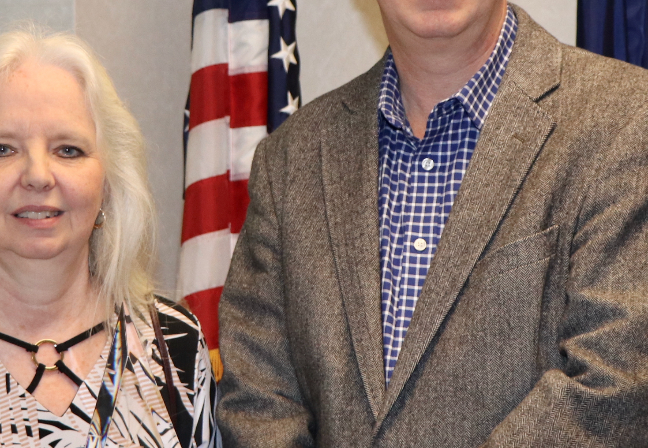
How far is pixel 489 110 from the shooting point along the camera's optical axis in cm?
166

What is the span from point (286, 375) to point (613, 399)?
1.64 feet

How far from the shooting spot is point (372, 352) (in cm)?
160

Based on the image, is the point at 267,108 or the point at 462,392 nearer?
the point at 462,392

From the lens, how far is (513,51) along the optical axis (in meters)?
1.72

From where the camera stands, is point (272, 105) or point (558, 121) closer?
point (558, 121)

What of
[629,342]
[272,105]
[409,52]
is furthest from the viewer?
[272,105]

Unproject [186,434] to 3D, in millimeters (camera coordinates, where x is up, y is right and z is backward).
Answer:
(-308, -201, -1692)

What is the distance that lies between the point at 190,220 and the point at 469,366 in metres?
1.35

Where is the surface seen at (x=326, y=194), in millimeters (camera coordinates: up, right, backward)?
(44, 4, -1740)

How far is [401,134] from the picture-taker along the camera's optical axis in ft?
5.72

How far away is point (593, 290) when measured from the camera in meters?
1.50

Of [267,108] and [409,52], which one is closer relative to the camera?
[409,52]

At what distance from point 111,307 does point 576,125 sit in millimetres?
740

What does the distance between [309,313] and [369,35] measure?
4.87 feet

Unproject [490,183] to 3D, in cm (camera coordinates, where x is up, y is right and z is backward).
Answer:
(6, 23, -160)

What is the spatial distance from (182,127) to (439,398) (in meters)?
1.73

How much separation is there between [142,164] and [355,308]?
1.47ft

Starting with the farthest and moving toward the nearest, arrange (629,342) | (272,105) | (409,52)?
(272,105) → (409,52) → (629,342)

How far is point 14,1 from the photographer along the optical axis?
2760 millimetres

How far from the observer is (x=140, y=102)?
2974mm

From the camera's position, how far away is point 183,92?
10.3 feet

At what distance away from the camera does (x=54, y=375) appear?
1.65 m
